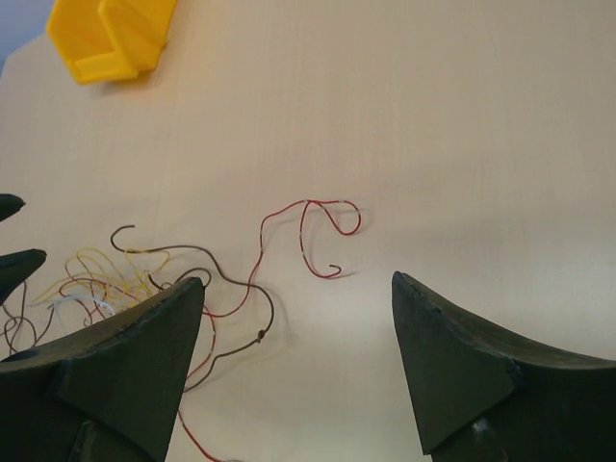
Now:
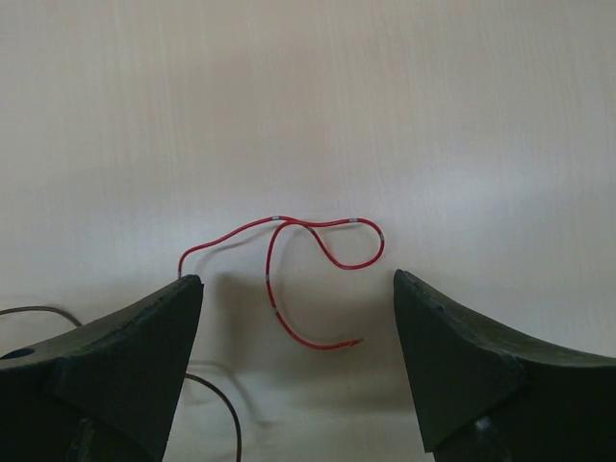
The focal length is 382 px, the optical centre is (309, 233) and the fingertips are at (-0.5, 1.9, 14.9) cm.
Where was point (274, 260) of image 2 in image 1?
[307, 229]
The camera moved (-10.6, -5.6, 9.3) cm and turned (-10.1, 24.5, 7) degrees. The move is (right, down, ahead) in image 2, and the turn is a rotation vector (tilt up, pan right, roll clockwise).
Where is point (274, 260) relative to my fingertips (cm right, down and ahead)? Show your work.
Same point in image 1: (307, 229)
Lens distortion: small
Without the rotation = (307, 229) rotated by (10.1, -24.5, -7) degrees = (126, 167)
Parallax in x = 126 − 274 = -148 px
Pixels from centre = 126 − 309 = -183 px
Depth = (focal length × move right − pixels from centre × move ahead) / parallax = (382 × (-10.6) − (-183) × 9.3) / (-148) = (-4049.2 − (-1701.9)) / (-148) = -2347.3 / (-148) = 15.9 cm
Right of the camera = (x − centre x) × depth / focal length = (274 − 309) × 15.9 / 382 = -1.5 cm
Down from the camera = (y − centre y) × depth / focal length = (260 − 233) × 15.9 / 382 = 1.1 cm
From the fingertips = (right, down, depth) − fingertips = (-1.5, 1.1, 15.9) − (-0.5, 1.9, 14.9) = (-1.0, -0.8, 1.0) cm
Would closing now pinch that exact spot? maybe
